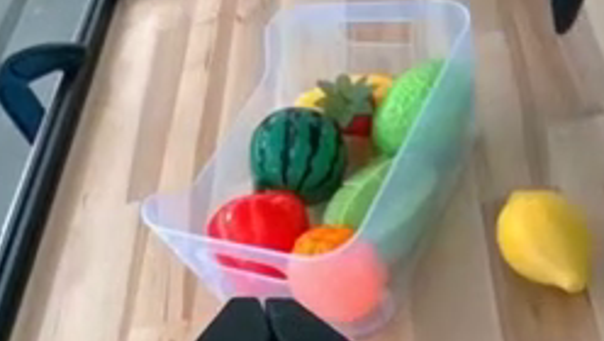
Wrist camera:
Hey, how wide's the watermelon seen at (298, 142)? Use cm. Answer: Best guess: 5.7 centimeters.
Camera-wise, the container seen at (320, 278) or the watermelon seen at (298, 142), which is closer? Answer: That's the container.
